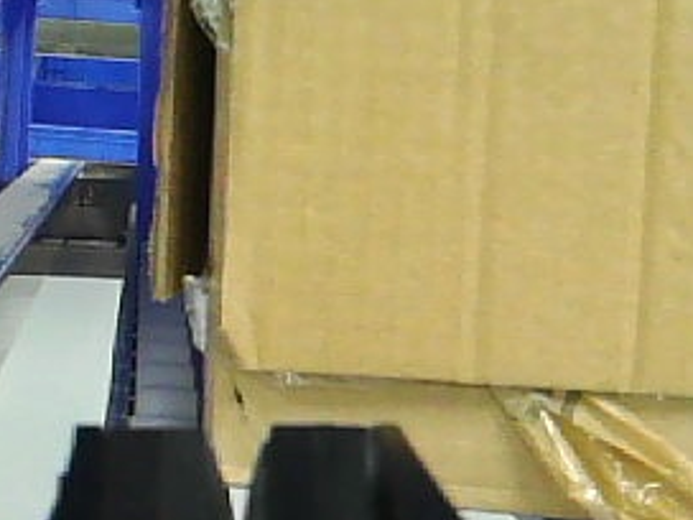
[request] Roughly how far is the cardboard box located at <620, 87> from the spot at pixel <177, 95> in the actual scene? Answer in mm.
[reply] 114
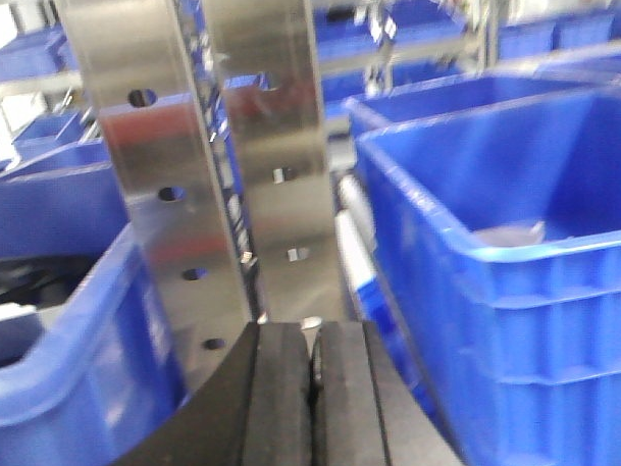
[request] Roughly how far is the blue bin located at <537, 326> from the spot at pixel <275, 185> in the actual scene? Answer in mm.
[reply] 158
